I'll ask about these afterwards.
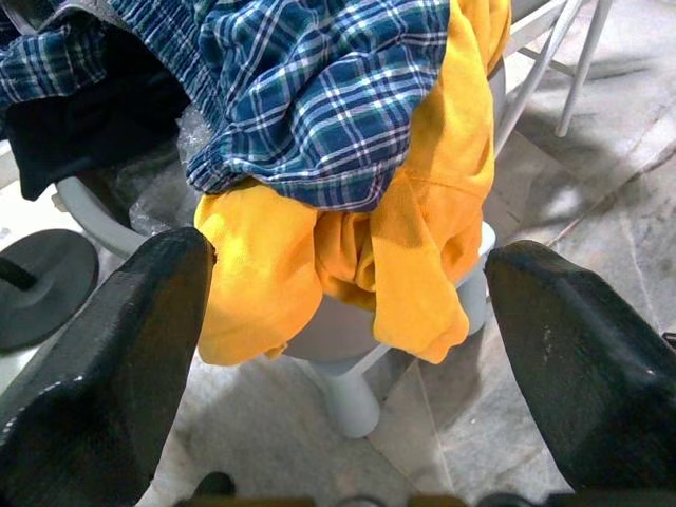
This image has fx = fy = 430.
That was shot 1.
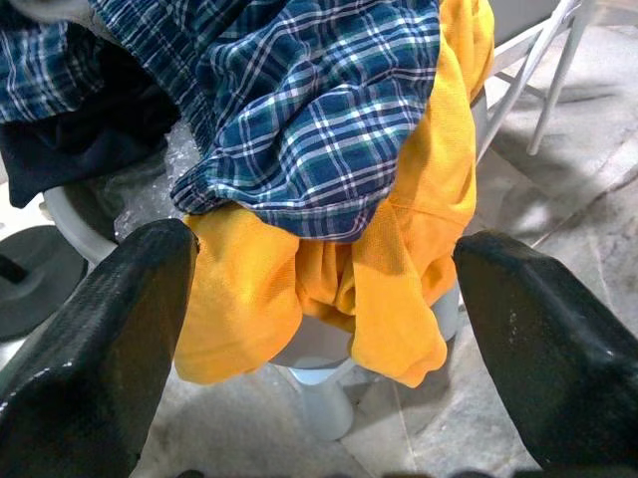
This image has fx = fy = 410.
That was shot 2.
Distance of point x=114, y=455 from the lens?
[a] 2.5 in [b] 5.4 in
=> a
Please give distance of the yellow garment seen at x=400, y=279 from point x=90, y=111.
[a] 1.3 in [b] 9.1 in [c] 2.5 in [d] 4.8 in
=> b
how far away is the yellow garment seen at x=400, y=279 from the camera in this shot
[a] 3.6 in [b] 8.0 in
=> b
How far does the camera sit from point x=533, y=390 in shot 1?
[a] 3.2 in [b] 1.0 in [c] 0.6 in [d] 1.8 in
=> a
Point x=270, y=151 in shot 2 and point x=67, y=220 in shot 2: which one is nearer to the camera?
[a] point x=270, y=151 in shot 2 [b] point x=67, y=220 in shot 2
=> a
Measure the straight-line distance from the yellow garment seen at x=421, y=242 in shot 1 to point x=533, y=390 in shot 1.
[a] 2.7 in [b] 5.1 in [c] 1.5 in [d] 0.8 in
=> b
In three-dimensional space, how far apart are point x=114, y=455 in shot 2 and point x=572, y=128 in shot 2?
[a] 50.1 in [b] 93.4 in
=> a
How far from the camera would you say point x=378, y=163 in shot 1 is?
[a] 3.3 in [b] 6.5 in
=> b
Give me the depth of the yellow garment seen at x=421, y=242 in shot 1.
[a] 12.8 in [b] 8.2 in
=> b
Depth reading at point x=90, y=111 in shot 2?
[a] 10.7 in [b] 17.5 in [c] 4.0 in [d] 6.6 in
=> a
